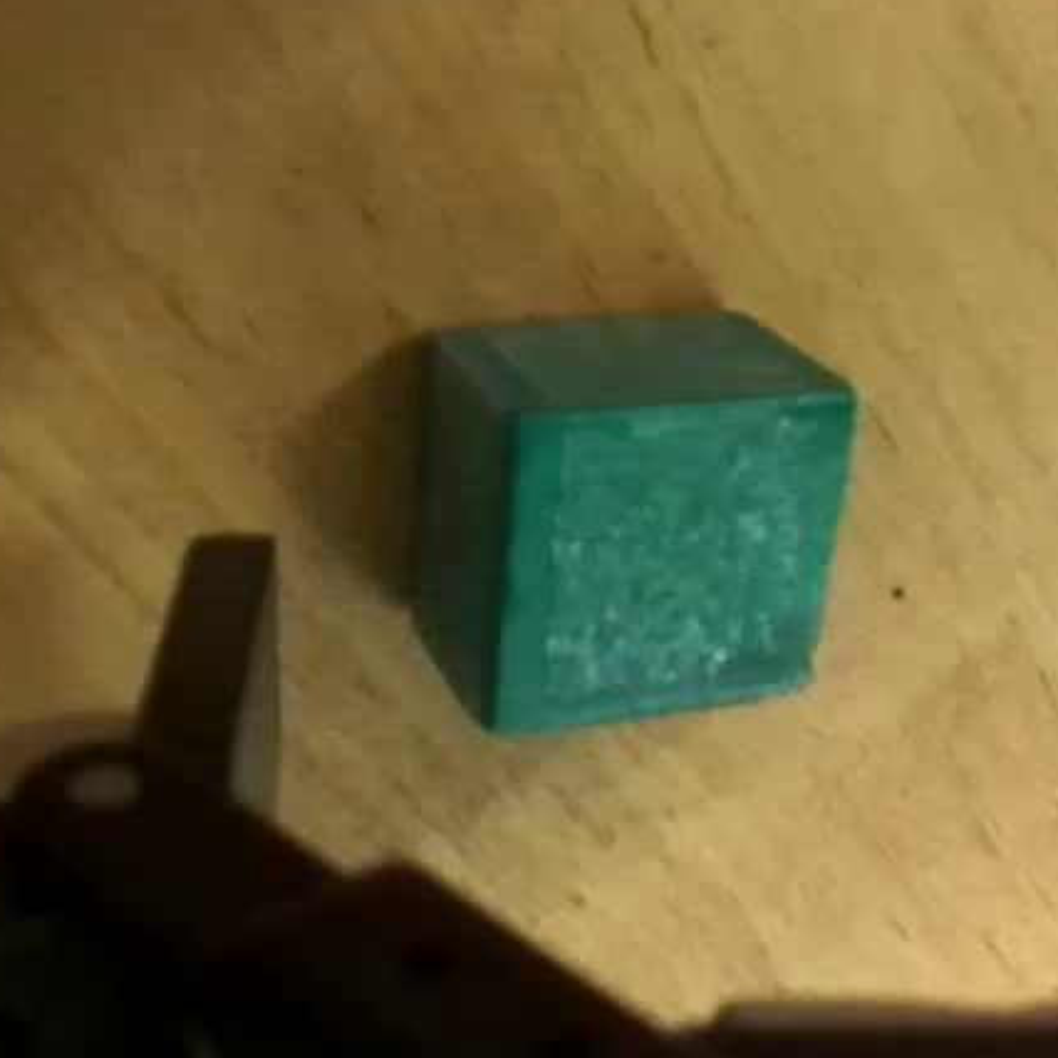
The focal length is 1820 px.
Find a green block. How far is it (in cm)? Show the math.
Location: (685, 556)
Endpoints: (412, 532), (843, 513)
Size in pixels = √((843 − 412)² + (532 − 513)²) = 431 px
Real size ≈ 4.1 cm
Depth = focal length × real size ÷ size in pixels = 1820 × 4.1 ÷ 431 = 17.3 cm
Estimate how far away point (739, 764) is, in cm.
20.6
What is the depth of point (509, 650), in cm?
16.3
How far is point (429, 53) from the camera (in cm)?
16.6
